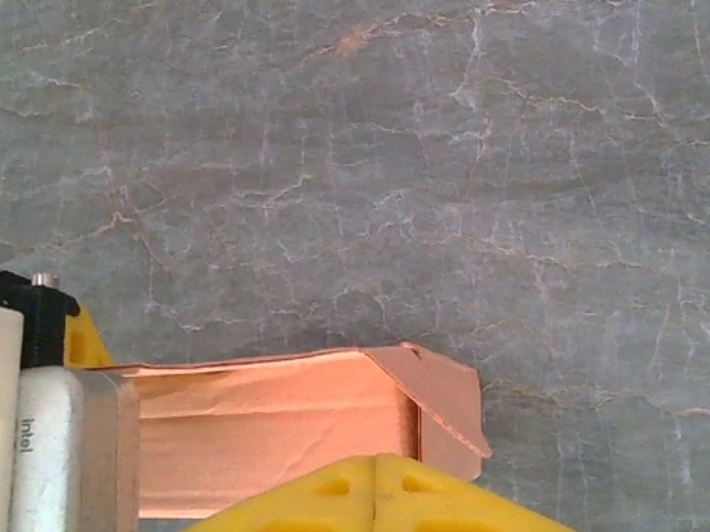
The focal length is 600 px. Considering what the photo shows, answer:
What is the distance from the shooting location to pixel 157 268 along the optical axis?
303 millimetres

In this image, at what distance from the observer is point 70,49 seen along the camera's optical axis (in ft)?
1.15

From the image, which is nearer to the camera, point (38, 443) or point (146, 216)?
point (38, 443)

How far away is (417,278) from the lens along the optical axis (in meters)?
0.26

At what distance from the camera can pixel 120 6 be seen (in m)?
0.34

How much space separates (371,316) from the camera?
263 millimetres

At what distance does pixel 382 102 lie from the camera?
281mm

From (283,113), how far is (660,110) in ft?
0.57

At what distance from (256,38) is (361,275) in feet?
0.46

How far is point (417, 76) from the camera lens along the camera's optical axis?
27.8 centimetres

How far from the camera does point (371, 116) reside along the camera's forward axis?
11.07 inches

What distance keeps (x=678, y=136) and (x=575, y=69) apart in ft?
0.17

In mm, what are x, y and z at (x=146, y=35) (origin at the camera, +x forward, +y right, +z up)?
(334, -116, 129)

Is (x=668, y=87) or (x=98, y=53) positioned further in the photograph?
(x=98, y=53)

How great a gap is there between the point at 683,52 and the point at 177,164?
243mm

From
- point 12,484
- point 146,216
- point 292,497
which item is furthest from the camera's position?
point 146,216

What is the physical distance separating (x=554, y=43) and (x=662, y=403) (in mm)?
159

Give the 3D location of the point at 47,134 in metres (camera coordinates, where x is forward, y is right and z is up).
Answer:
(0.344, -0.175, 0.075)

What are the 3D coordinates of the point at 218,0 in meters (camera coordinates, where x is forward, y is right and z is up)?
(0.323, -0.074, 0.144)

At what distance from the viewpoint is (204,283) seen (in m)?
0.29

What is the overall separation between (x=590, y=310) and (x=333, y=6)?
19.4cm

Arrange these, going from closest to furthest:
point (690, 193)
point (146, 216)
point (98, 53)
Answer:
point (690, 193) → point (146, 216) → point (98, 53)

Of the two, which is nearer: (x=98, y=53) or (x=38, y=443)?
(x=38, y=443)
